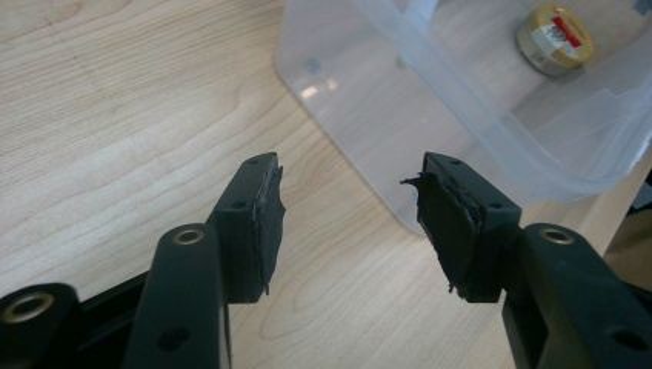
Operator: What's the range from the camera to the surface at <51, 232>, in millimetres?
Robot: 158 millimetres
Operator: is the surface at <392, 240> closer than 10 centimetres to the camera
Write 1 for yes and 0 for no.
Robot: 0
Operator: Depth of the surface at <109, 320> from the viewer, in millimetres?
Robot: 65 millimetres
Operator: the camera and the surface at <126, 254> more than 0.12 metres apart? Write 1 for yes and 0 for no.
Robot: 1
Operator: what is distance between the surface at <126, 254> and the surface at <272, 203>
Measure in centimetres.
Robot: 11.3 centimetres
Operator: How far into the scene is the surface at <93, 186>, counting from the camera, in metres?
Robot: 0.170 metres
